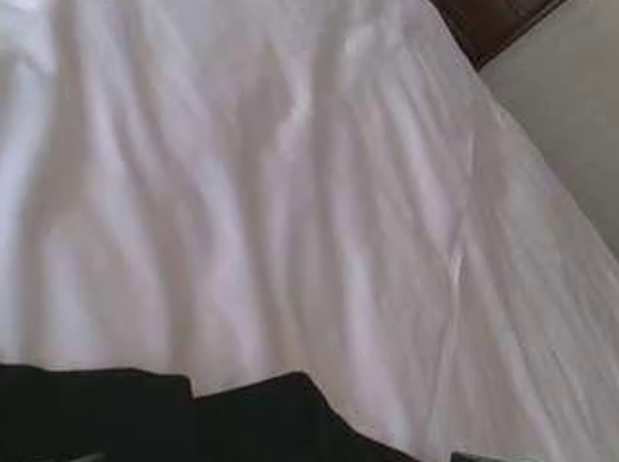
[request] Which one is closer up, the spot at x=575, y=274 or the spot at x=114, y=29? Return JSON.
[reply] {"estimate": "spot at x=114, y=29"}
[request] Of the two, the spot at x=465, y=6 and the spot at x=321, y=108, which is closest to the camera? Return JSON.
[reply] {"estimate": "spot at x=321, y=108"}
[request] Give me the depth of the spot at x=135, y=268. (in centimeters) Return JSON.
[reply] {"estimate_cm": 34.5}
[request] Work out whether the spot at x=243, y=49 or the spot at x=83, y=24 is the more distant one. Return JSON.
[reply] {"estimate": "spot at x=243, y=49"}
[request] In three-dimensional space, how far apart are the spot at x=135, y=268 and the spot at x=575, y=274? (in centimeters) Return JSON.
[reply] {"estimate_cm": 86.6}
